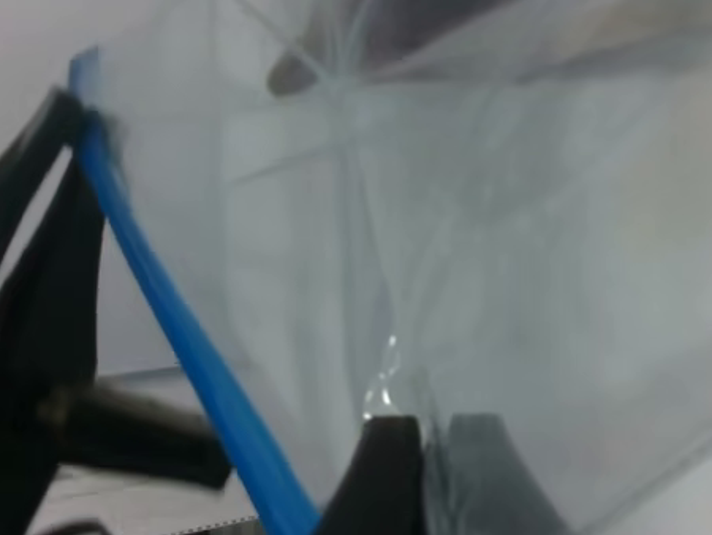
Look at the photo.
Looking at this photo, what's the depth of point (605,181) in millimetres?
The camera sees point (605,181) at a depth of 305 mm.

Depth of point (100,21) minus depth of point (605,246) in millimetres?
Taking point (605,246) as the reference, point (100,21) is farther away by 521 mm.

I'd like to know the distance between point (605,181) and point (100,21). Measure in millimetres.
The vector from point (605,181) to point (100,21) has a length of 623 mm.

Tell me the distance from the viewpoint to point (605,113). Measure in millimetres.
The estimated depth of point (605,113) from the camera is 308 mm.

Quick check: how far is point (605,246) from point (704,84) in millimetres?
distance from point (605,246) to point (704,84) is roughly 58 mm

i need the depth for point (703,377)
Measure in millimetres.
Looking through the camera, point (703,377) is about 280 mm away.

